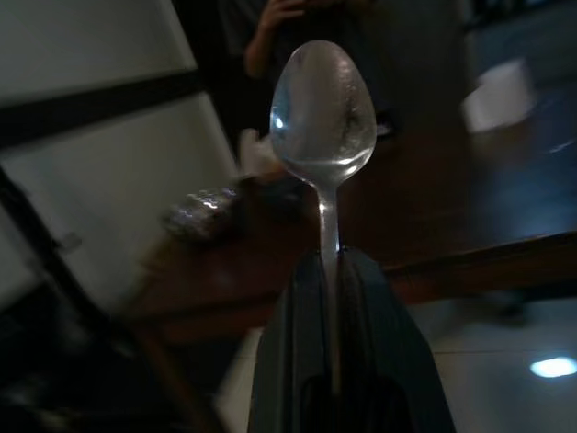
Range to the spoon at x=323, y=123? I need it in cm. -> 12.8 cm
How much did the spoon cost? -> Can't tell from the photo.
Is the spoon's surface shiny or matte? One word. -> Shiny
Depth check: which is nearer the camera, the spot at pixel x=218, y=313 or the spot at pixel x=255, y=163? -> the spot at pixel x=218, y=313
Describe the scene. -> A dark gripper holds a metal spoon upright in a dimly lit room. Behind it is a blurry brown table with a crumpled shiny silver object and a white item on it. A person stands in the background, and a light is reflected on the pale floor.
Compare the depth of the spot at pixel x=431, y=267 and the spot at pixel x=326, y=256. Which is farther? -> the spot at pixel x=431, y=267
